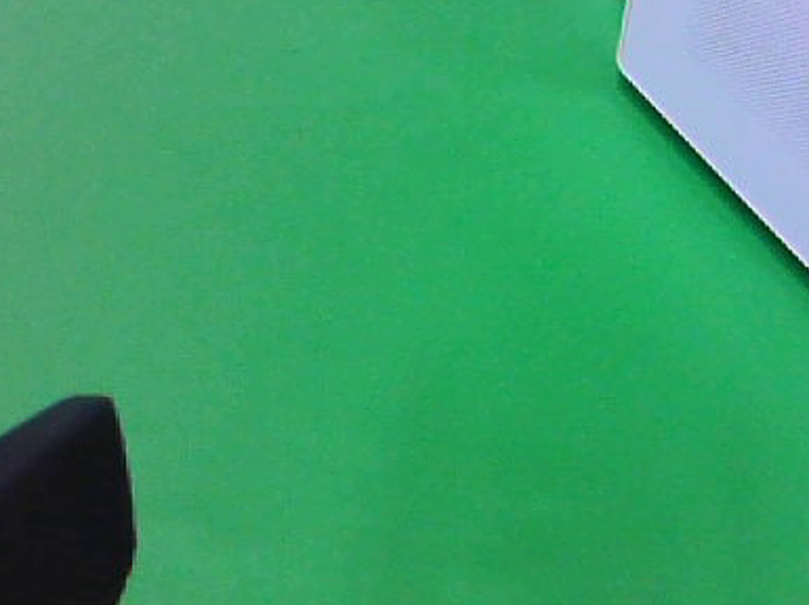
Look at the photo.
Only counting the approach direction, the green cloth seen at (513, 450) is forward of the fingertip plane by 0.25 m.
